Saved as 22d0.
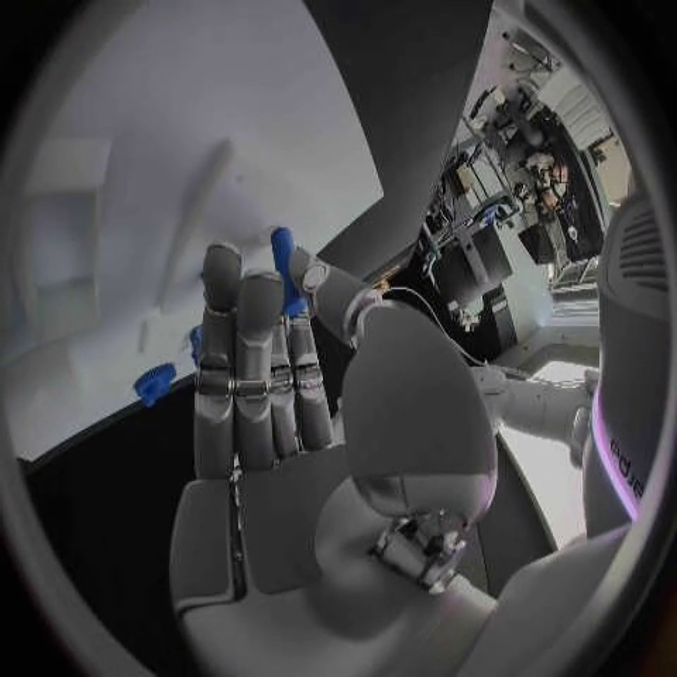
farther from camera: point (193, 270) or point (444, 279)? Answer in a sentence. Ranking point (193, 270) and point (444, 279) by depth, the farther comes out as point (444, 279).
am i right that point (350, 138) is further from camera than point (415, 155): nope
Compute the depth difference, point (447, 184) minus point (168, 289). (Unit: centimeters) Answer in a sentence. From the viewpoint, point (447, 184) is farther than point (168, 289) by approximately 81.3 cm.
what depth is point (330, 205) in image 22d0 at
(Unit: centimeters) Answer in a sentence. Point (330, 205) in image 22d0 sits 14.4 cm from the camera.
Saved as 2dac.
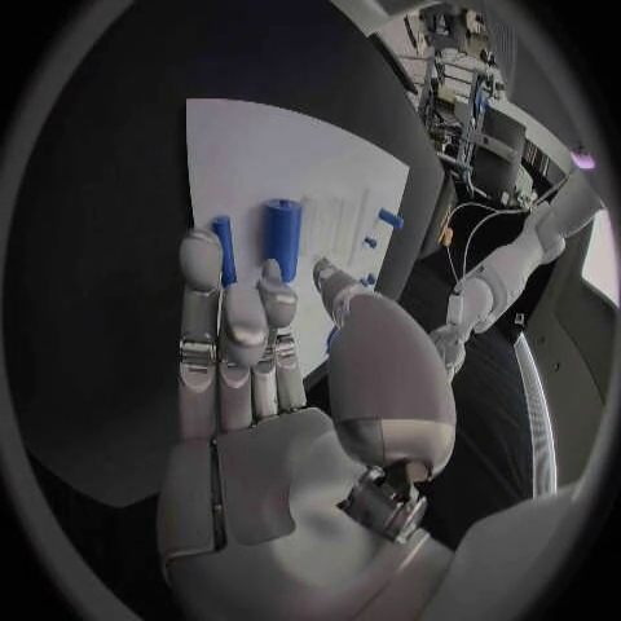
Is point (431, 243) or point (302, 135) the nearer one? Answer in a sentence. Of point (431, 243) and point (302, 135), the lower depth value goes to point (302, 135).
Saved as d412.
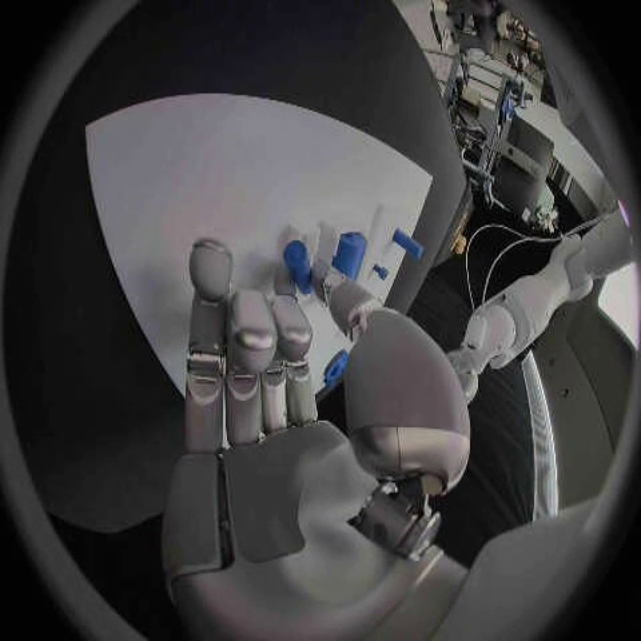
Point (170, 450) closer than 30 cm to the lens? yep
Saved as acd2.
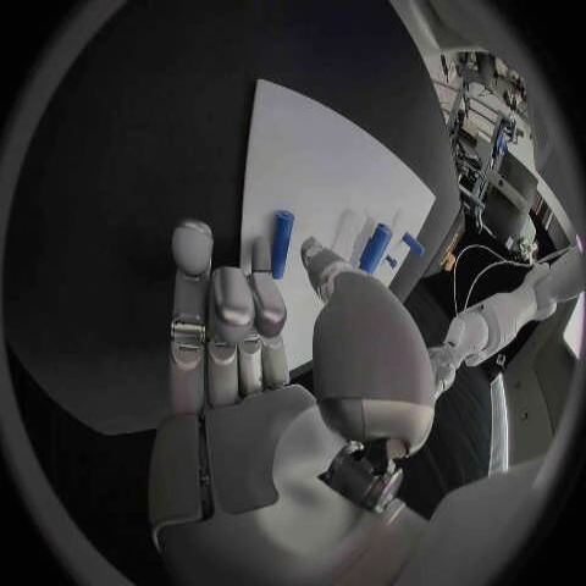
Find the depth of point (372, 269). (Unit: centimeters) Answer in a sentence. The distance between the camera and point (372, 269) comes out to 19.8 cm.
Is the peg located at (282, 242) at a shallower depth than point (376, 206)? yep
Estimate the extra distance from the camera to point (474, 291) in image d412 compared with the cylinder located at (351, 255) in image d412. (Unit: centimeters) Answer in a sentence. From the viewpoint, point (474, 291) in image d412 is farther than the cylinder located at (351, 255) in image d412 by approximately 176.9 cm.
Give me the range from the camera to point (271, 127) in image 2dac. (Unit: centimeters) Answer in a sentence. The distance between the camera and point (271, 127) in image 2dac comes out to 11.2 cm.
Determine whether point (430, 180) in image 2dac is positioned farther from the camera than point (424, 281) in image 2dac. nope
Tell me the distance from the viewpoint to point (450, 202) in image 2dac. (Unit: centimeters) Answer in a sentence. The scene depth at point (450, 202) in image 2dac is 116.7 cm.
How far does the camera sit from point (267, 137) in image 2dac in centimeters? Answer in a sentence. The distance from the camera to point (267, 137) in image 2dac is 11.5 cm.
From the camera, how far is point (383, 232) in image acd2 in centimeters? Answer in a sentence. The distance between the camera and point (383, 232) in image acd2 comes out to 16.9 cm.
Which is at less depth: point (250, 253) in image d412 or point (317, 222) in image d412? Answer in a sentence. Comparing point (250, 253) in image d412 and point (317, 222) in image d412, the smaller distance from the camera belongs to point (250, 253) in image d412.
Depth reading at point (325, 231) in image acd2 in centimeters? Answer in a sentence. From where the picture was taken, point (325, 231) in image acd2 is about 16.5 cm away.
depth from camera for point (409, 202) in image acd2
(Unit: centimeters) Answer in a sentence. The camera sees point (409, 202) in image acd2 at a depth of 20.6 cm.
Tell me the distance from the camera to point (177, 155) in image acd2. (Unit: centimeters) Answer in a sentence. The scene depth at point (177, 155) in image acd2 is 7.5 cm.
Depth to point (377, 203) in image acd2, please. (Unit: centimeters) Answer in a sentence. Seen from the camera, point (377, 203) in image acd2 lies at a depth of 17.5 cm.
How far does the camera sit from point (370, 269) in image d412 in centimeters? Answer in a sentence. Point (370, 269) in image d412 sits 23.5 cm from the camera.
